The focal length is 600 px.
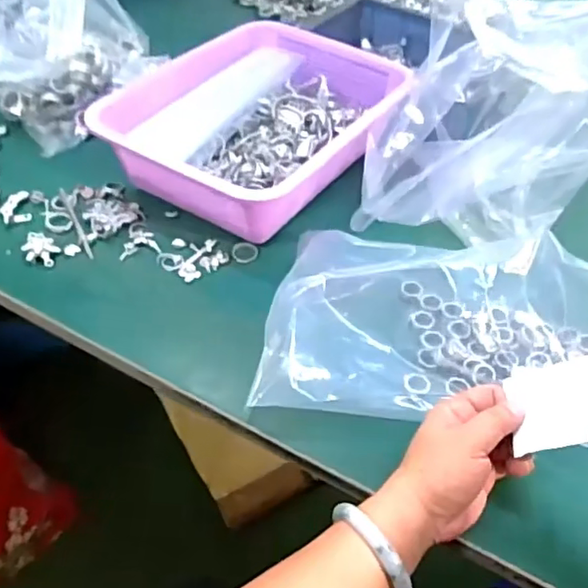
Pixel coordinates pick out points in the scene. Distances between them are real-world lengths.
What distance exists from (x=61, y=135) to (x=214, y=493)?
70.5cm

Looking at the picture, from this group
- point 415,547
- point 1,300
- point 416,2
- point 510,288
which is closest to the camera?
point 415,547

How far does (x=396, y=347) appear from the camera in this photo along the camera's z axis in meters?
0.483

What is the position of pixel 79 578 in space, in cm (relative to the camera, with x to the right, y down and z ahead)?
(-38.8, 51.9, 105.5)

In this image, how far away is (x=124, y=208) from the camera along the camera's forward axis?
1.989 ft

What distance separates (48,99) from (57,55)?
0.202 feet

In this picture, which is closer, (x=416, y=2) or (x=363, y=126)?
(x=363, y=126)

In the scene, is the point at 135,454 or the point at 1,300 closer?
the point at 1,300

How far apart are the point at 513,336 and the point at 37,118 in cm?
56.0

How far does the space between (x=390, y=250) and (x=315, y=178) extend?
11.6 cm

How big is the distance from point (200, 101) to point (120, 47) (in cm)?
20.1

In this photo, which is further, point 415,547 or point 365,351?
point 365,351

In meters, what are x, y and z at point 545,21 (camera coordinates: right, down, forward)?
(0.215, -0.230, 0.531)

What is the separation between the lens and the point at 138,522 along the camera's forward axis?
1105mm

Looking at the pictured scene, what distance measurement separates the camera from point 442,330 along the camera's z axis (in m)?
0.503

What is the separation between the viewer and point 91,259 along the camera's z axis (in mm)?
559

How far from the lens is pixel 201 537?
1092 millimetres

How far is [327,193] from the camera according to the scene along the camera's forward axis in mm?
618

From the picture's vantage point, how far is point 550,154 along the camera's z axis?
1.708 ft

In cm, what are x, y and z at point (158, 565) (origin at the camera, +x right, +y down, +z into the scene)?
(-25.0, 50.4, 107.4)

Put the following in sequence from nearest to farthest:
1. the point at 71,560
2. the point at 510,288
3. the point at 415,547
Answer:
the point at 415,547, the point at 510,288, the point at 71,560

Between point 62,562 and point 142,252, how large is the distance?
2.529 feet

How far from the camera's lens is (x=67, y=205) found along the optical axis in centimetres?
59.8
